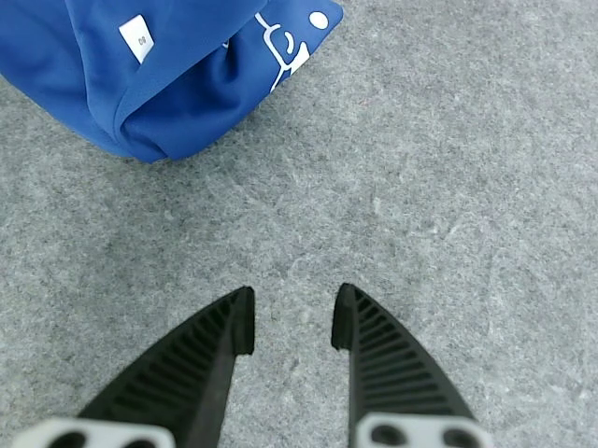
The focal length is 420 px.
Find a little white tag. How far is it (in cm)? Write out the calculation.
Location: (136, 35)
Endpoints: (128, 20), (147, 52)
Size in the image = √((147 − 128)² + (52 − 20)²) = 37 px
Actual size ≈ 1.6 cm
Distance = focal length × actual size ÷ size in the image = 420 × 1.6 ÷ 37 = 18.2 cm
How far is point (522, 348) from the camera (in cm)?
24.9
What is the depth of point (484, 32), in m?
0.280
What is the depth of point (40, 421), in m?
0.208
